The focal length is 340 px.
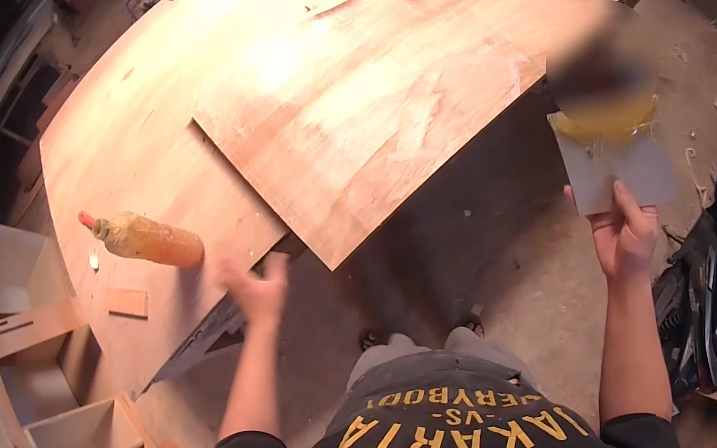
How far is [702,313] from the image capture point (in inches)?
25.07

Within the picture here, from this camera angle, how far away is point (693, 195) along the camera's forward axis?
1.338m

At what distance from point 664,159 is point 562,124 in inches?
78.31

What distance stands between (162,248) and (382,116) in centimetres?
52.0

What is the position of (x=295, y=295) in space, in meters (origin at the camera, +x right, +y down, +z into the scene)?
(-0.283, 0.306, 1.454)

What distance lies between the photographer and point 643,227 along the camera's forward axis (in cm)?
26.4

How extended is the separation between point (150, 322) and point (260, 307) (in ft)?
1.415

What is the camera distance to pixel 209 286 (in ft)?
2.318

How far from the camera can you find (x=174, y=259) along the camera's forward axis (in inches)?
24.69

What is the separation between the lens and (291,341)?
4.654 ft

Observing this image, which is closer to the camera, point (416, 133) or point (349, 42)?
point (416, 133)

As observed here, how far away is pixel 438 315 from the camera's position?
1413 millimetres

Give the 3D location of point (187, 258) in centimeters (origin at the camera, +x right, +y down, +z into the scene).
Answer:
(-37.1, 6.3, 65.6)

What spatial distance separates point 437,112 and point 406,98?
76 millimetres

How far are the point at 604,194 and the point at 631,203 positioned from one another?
0.035 m

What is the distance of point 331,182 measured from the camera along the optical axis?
67.8cm

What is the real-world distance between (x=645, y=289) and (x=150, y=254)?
0.787m

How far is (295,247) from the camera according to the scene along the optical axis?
0.954m

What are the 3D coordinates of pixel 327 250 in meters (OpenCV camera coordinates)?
(-0.060, 0.051, 0.653)
